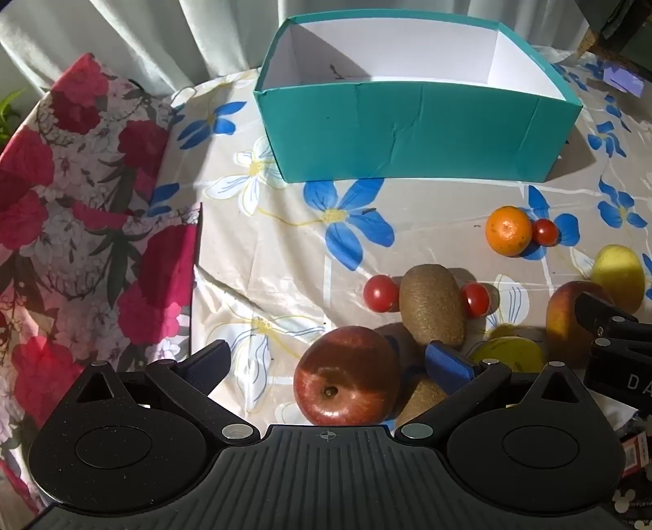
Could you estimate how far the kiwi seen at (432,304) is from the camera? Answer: 18.9 cm.
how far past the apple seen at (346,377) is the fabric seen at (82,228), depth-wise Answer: 8.2 cm.
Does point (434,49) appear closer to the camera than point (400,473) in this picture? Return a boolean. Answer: False
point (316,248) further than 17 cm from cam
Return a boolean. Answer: True
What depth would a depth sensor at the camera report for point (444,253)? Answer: 24.2 cm.
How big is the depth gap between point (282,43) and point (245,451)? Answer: 22.6 cm.
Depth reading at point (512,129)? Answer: 20.6 cm.
